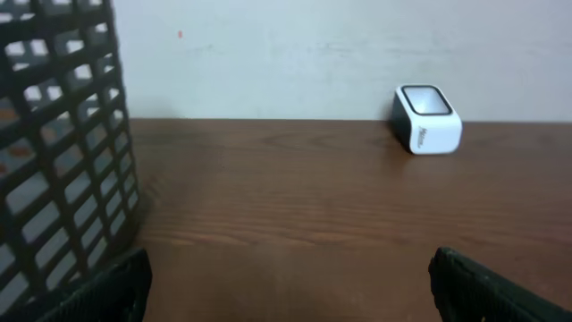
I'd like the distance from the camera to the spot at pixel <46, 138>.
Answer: About 0.178 m.
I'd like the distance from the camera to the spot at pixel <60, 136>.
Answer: About 0.189 m.
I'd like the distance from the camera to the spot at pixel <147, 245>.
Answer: About 0.320 m.
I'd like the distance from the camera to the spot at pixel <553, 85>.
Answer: About 0.595 m.
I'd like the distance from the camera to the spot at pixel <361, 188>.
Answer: About 0.413 m.
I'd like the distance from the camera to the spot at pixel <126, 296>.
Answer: About 0.086 m.
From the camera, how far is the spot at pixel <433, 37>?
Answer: About 0.545 m.
